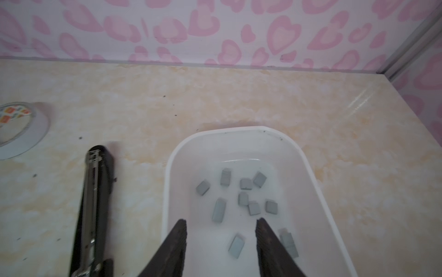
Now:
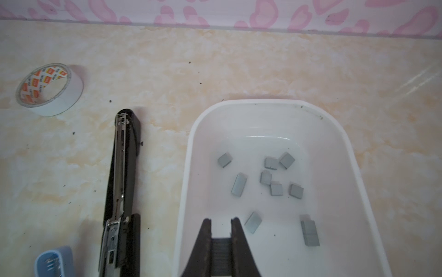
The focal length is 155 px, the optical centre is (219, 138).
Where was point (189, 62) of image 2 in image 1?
[164, 96]
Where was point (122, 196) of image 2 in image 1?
[92, 241]
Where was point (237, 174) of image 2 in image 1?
[217, 200]
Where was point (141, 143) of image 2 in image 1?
[114, 180]
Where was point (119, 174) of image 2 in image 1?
[89, 216]
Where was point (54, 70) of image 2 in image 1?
[14, 109]
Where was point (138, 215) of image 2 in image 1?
[111, 260]
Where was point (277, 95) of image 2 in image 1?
[246, 122]
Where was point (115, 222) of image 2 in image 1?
[83, 273]
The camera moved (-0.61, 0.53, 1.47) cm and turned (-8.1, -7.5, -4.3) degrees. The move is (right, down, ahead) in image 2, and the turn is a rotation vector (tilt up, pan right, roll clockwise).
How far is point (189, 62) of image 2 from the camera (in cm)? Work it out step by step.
Same point in image 1: (164, 96)
Lens distortion: small, but non-square pixels can throw off triangulation
Depth by eye ≈ 29.7 cm
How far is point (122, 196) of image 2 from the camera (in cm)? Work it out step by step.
Same point in image 1: (92, 241)
Lens distortion: small, but non-square pixels can throw off triangulation
Depth by eye ≈ 18.5 cm
